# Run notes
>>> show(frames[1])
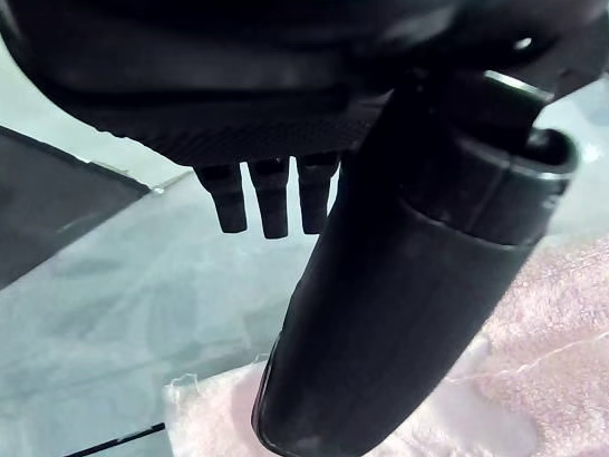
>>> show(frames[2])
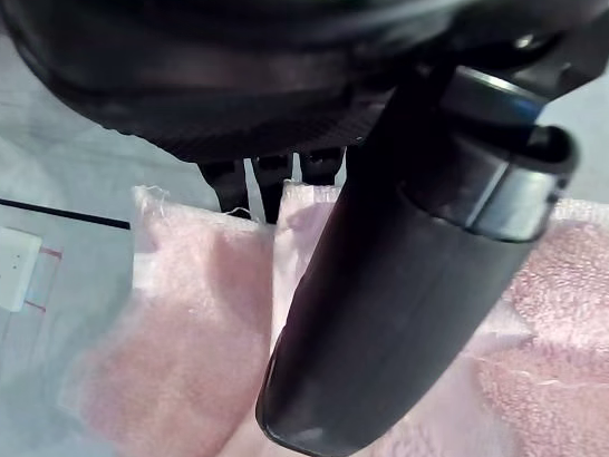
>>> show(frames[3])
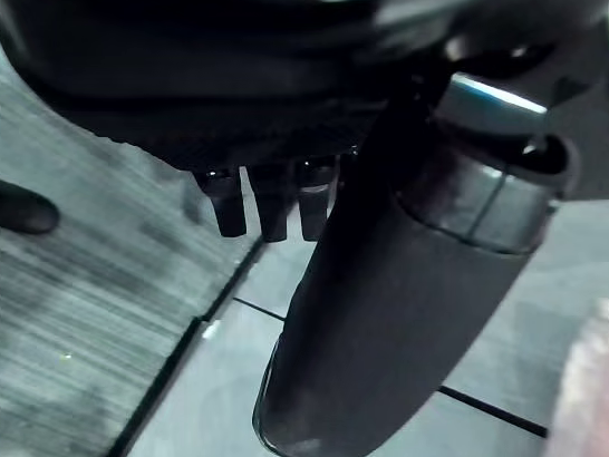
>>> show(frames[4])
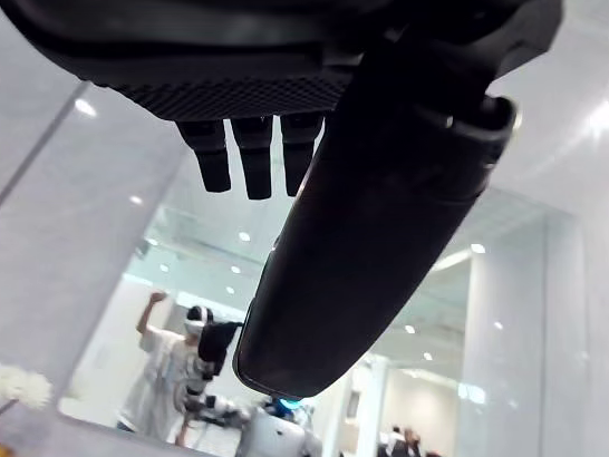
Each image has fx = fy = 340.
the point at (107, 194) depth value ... 611 mm.
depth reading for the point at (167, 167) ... 658 mm.
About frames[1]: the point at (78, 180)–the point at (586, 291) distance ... 353 mm.
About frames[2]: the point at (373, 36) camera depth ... 47 mm.
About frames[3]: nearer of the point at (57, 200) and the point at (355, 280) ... The point at (355, 280).
